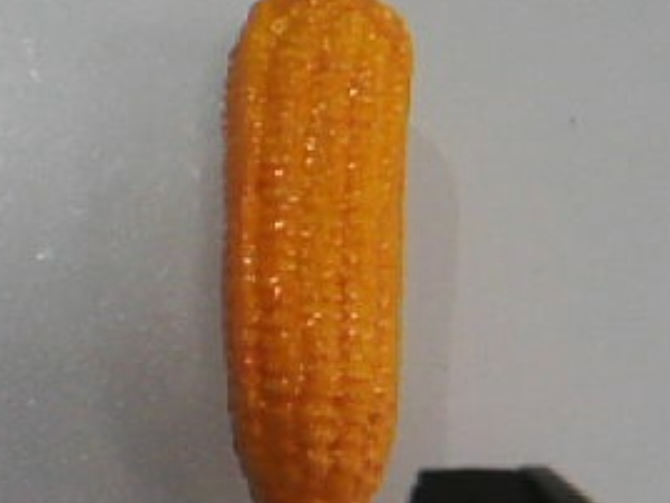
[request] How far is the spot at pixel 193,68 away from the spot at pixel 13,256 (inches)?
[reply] 2.9 in
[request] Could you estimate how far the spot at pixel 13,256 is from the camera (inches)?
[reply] 12.3 in
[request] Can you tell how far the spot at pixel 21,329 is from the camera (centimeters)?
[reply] 30.5 cm
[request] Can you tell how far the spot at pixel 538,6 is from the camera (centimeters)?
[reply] 35.0 cm
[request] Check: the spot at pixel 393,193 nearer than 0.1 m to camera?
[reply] no
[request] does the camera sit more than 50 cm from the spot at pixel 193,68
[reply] no
